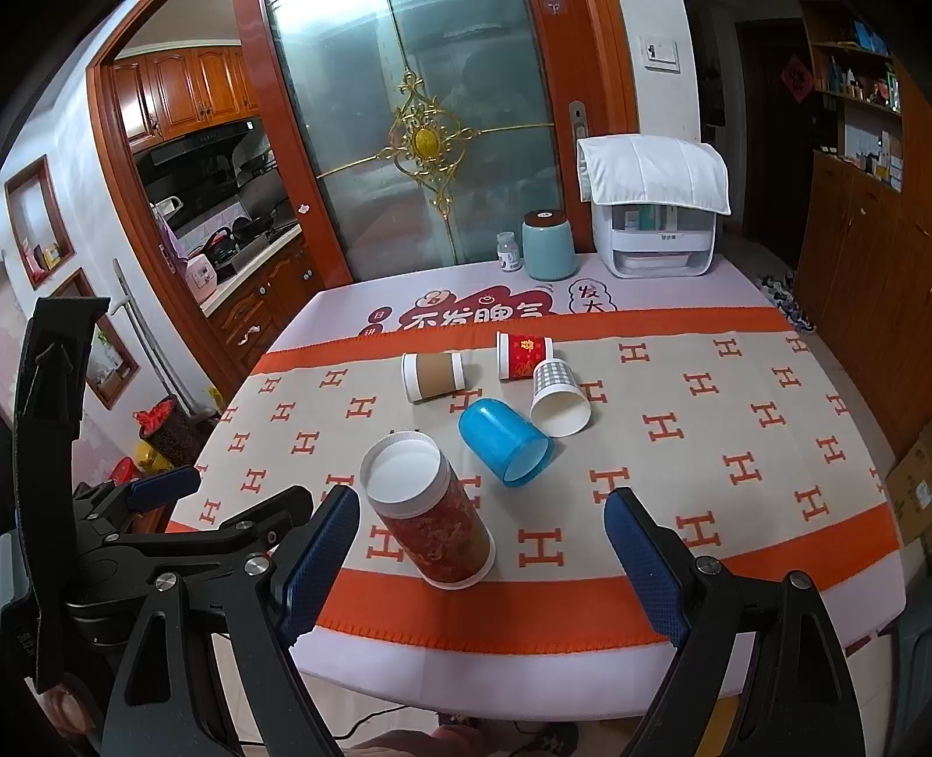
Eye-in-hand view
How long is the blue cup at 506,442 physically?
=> 12.1 centimeters
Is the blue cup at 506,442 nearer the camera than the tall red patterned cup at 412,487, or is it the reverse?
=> the tall red patterned cup
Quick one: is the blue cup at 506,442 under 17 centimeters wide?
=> yes
